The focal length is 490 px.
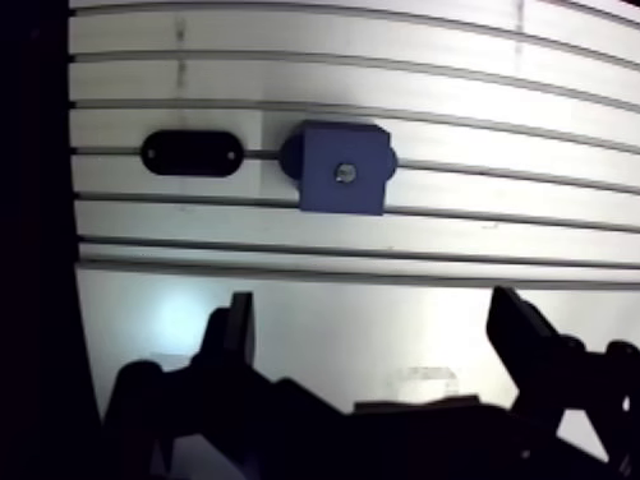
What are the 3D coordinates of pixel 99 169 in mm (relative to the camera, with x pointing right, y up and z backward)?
(-232, 76, -478)

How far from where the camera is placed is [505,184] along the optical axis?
20.02 inches

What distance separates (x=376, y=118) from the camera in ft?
1.568

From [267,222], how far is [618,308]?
46.9cm

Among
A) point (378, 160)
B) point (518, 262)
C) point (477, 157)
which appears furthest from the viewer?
point (518, 262)

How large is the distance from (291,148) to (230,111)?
73 millimetres

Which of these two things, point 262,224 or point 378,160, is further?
point 262,224

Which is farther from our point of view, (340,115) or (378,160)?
(340,115)

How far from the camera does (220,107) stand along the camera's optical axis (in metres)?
0.468

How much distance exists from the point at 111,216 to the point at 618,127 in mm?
589

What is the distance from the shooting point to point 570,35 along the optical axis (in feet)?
1.488

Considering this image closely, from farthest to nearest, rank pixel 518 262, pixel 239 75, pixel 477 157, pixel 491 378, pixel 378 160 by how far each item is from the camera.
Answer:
pixel 491 378
pixel 518 262
pixel 477 157
pixel 239 75
pixel 378 160

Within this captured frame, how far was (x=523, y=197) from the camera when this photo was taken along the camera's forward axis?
20.28 inches

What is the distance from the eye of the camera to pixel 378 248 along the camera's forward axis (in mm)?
526

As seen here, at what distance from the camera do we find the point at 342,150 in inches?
16.45

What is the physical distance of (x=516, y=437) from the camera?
0.274 feet

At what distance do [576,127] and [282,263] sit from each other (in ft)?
1.202

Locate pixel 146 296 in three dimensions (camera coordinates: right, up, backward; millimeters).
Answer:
(-191, -63, -515)

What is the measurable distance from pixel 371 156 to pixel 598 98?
301mm

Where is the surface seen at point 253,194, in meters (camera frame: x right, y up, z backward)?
(-0.068, 0.046, -0.498)

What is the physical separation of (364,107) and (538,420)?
426 millimetres

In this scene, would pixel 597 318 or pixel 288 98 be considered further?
pixel 597 318

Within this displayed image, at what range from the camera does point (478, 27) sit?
17.96 inches
